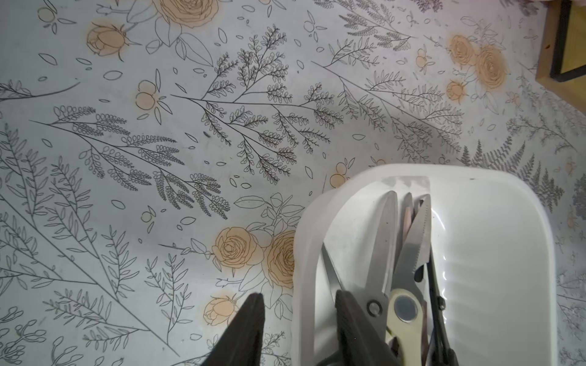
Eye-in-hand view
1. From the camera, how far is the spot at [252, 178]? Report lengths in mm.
141 mm
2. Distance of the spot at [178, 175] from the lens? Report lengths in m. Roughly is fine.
0.13 m
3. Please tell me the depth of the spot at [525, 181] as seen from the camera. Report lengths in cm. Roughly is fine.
21 cm
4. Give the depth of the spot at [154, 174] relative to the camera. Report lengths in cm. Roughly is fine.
13 cm
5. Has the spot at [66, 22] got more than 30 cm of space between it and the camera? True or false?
false
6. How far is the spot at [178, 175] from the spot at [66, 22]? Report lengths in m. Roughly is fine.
0.10 m
